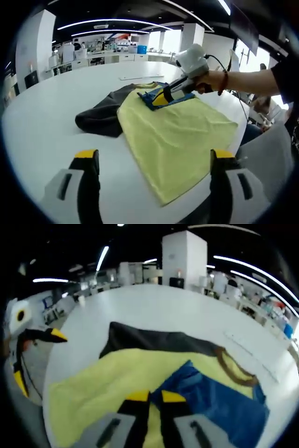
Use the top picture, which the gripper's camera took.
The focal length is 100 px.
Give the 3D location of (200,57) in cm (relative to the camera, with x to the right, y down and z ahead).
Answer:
(10.9, -12.3, 18.5)

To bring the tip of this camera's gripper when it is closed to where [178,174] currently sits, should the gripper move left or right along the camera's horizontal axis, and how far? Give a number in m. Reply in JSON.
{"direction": "right", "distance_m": 0.049}

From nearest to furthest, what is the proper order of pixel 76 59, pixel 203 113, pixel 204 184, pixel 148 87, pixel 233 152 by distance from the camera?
pixel 204 184, pixel 233 152, pixel 203 113, pixel 148 87, pixel 76 59

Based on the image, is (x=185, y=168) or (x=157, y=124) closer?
(x=185, y=168)

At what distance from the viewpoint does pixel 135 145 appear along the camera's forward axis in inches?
7.80

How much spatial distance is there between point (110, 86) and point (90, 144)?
0.326 meters

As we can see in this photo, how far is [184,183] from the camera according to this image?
0.137m

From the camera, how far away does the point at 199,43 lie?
3.320 meters

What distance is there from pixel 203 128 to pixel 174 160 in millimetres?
148

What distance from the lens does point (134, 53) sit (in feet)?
7.307

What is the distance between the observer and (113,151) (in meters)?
0.179

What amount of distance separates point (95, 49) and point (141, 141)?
6088 mm

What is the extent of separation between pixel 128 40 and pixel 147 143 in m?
6.488

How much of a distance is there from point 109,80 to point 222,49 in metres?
4.989

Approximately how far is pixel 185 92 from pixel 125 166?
0.218 metres

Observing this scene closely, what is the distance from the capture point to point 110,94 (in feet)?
1.143

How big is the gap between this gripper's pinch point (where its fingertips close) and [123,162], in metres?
0.084

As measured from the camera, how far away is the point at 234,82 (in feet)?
0.592

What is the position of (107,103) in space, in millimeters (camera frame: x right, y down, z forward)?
(-147, -22, 293)

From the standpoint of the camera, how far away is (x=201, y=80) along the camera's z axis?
219mm

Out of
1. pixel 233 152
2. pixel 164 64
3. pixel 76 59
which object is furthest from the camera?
pixel 76 59

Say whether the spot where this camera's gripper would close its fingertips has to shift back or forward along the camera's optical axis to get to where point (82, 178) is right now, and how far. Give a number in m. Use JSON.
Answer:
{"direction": "back", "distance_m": 0.077}

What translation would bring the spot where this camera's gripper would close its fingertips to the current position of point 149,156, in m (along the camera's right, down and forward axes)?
(-0.006, 0.040, 0.058)

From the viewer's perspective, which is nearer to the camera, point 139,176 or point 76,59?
point 139,176

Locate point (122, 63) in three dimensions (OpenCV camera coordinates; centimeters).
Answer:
(-33.5, -49.9, 93.2)

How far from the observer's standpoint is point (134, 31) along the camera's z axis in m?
4.854
